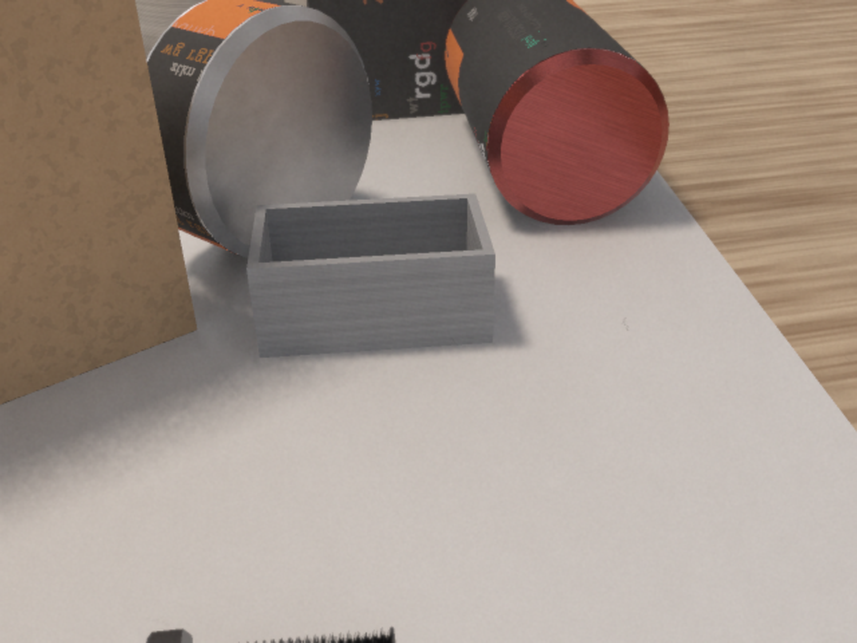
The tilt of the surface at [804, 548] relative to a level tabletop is 0 degrees.
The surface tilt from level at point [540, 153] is 90 degrees.
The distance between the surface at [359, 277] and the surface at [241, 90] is 7.1 centimetres.
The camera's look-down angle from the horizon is 33 degrees.
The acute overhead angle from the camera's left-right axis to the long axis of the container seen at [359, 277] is 5 degrees.
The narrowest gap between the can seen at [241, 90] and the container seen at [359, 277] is 0.6 centimetres.
